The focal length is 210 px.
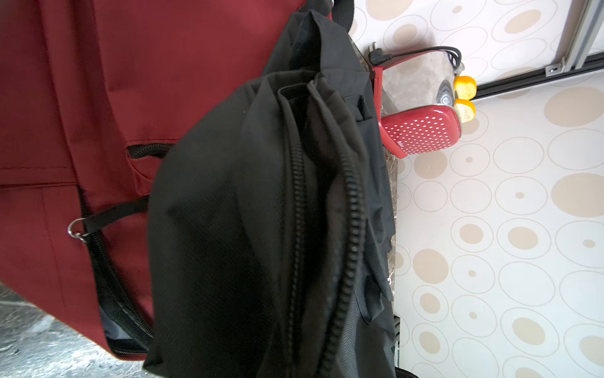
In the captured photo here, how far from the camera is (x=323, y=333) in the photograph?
6.3cm

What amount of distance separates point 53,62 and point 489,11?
742mm

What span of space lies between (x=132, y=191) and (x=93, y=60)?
0.089m

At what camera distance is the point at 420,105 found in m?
0.500

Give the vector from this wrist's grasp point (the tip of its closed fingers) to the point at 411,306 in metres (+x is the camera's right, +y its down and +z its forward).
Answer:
(0.387, 0.334, 0.640)

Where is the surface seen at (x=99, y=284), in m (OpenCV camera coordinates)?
(-0.146, 0.066, 0.154)

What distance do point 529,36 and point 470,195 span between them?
1.323 feet

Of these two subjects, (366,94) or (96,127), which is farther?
(366,94)

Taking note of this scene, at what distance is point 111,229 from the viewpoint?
0.161 m

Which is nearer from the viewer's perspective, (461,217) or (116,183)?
(116,183)

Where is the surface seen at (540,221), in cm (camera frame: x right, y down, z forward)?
(65.2, 8.3, 57.0)

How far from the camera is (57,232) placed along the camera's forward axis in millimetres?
134

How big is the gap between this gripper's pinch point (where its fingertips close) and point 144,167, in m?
0.147

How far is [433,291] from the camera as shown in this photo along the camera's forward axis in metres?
0.701

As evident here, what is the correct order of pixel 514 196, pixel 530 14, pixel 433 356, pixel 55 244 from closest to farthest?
pixel 55 244
pixel 530 14
pixel 514 196
pixel 433 356

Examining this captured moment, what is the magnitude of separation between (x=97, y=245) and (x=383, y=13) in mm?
661

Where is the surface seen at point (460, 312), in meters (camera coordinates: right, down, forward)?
(0.494, 0.354, 0.646)

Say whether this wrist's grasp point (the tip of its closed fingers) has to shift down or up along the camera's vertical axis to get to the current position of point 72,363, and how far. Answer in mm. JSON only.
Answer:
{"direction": "down", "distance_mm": 76}

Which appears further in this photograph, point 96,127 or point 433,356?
point 433,356

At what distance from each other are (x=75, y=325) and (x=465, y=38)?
834 mm

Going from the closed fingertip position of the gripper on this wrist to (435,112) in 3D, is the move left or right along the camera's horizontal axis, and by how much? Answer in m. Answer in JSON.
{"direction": "right", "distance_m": 0.312}

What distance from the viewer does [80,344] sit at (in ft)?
0.542

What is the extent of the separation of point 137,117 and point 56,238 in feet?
0.297

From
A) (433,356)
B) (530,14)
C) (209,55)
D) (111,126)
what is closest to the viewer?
(111,126)

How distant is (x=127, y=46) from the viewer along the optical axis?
156mm

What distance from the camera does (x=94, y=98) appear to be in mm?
149

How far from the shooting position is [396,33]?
55.5cm
